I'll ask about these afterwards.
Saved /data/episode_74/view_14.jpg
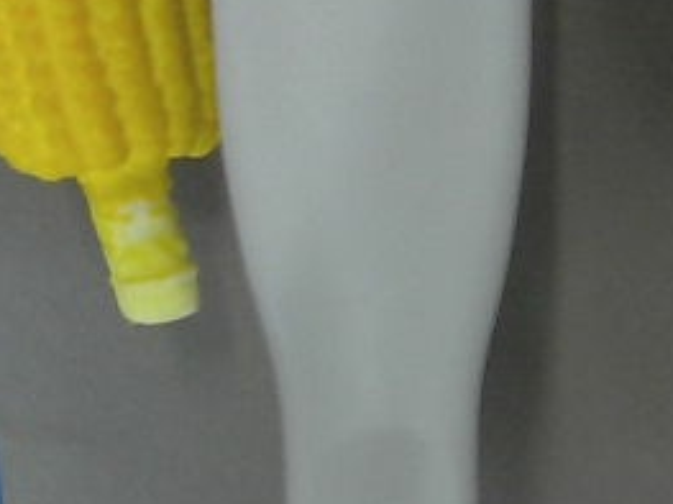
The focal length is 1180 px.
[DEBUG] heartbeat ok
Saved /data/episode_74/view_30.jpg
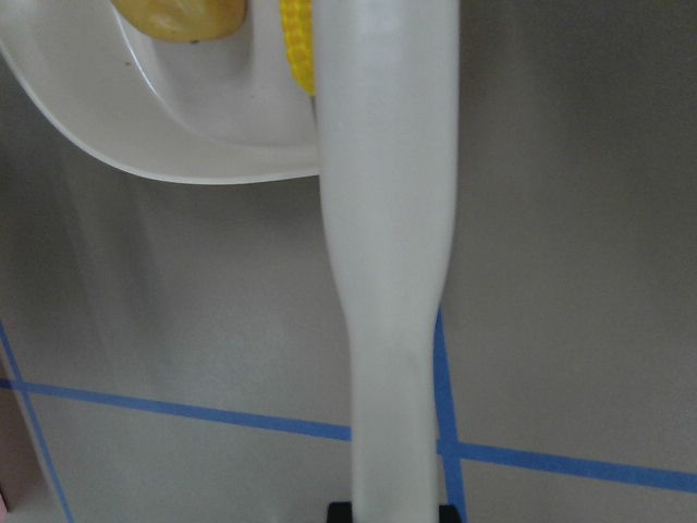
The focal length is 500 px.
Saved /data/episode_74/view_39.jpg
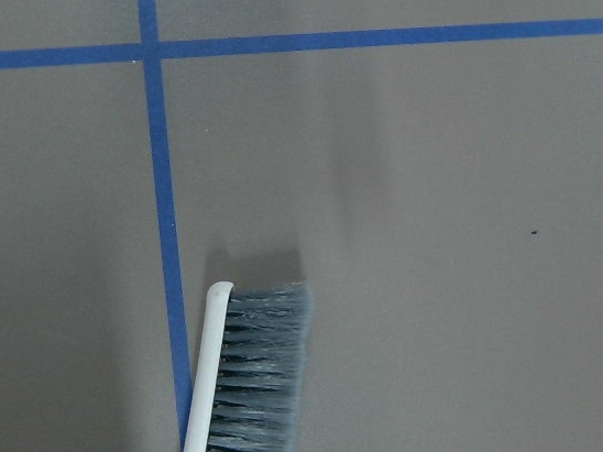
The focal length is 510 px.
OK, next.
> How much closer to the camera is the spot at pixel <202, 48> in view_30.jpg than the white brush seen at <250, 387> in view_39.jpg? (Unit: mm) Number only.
41
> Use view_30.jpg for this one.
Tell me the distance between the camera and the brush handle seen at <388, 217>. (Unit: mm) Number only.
108
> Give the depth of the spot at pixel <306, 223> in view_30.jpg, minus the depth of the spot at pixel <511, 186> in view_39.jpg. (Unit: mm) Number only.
-59
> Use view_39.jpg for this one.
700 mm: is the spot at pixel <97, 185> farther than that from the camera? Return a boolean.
false
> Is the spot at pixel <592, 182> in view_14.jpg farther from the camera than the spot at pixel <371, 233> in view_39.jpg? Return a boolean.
false
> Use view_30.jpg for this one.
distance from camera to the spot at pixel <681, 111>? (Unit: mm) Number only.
184
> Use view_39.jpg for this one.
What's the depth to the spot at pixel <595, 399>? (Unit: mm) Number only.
339
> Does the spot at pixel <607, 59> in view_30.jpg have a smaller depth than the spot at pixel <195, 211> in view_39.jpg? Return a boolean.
true
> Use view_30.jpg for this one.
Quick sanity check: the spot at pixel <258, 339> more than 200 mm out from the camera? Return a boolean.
true
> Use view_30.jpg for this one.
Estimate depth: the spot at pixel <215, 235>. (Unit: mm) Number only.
301
